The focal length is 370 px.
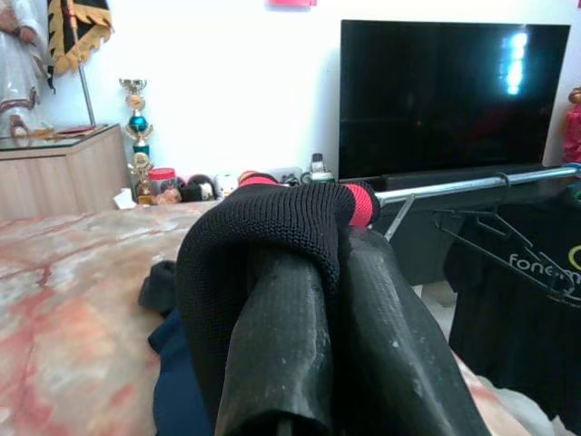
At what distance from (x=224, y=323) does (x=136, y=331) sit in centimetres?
37.1

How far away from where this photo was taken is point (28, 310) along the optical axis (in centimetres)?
45.6

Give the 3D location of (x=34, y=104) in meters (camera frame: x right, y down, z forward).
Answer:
(-0.797, -0.357, 1.116)

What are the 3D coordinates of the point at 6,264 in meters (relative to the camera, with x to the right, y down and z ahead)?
(-0.461, 0.070, 0.586)

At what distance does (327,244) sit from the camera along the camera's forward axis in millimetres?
70

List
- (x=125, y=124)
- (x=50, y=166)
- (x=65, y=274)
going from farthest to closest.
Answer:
(x=125, y=124) > (x=50, y=166) > (x=65, y=274)

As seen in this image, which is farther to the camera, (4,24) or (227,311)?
(4,24)

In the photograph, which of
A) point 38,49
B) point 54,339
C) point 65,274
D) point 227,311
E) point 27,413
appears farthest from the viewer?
point 38,49

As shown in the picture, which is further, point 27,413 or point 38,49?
point 38,49

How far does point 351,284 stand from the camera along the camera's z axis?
66 millimetres

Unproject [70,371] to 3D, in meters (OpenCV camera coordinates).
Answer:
(-0.215, 0.145, 0.352)

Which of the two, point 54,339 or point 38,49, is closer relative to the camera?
point 54,339

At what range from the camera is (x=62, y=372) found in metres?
0.351

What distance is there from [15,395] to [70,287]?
7.93 inches

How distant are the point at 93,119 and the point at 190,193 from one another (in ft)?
1.397

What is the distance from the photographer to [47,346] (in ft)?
1.272

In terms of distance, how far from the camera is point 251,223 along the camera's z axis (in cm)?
7.4

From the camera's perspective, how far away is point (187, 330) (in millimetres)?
94

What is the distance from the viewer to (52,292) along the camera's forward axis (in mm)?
495

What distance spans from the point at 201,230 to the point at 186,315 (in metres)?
0.024

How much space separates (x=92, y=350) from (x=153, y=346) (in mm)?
67

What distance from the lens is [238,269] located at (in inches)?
3.28

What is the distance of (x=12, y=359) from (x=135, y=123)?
1.141 metres
